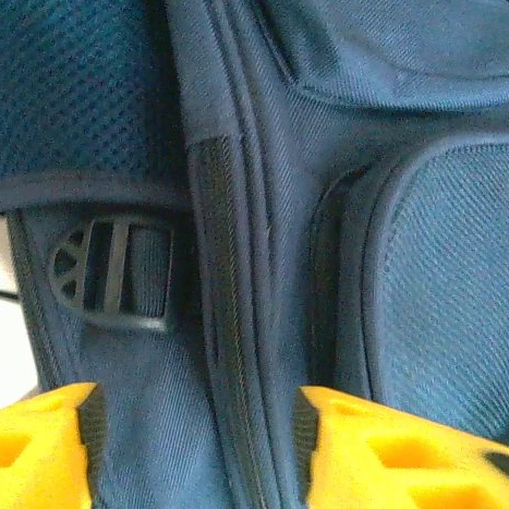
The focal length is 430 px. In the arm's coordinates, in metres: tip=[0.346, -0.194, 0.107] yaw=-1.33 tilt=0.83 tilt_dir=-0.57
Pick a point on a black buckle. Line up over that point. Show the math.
Black buckle: at (112, 306)
Where the gripper would land: (112, 375)
Gap right in the image ~ -0.007 m
Gap up in the image ~ 0.021 m
Image right, in the arm's axes = (cos(yaw), sin(yaw)) = (cos(-1.33), sin(-1.33)) = (0.238, -0.971)
Image up, in the arm's axes = (-sin(yaw), cos(yaw)) = (0.971, 0.238)
Move = gap right * image right + gap up * image up = -0.007 * (0.238, -0.971) + 0.021 * (0.971, 0.238) = (0.019, 0.012) m
Goal = tip + move = (0.346, -0.194) + (0.019, 0.012) = (0.365, -0.182) m
Distance to move = sqrt(0.019**2 + 0.012**2) = 0.022 m
Lined up before the move (within 0.02 m)? 0.022 >= 0.02, so no
